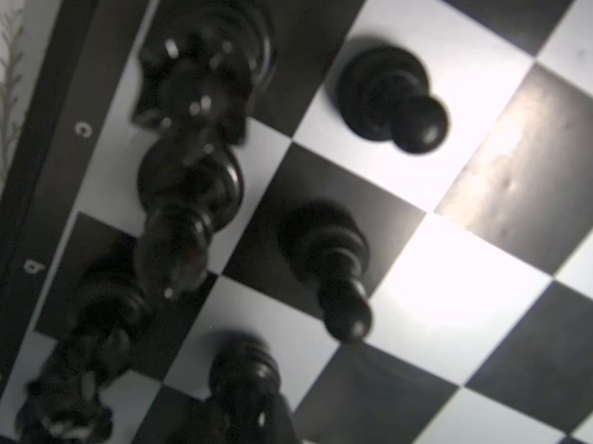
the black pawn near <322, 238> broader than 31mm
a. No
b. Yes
a. No
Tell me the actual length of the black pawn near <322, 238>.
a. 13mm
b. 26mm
b. 26mm
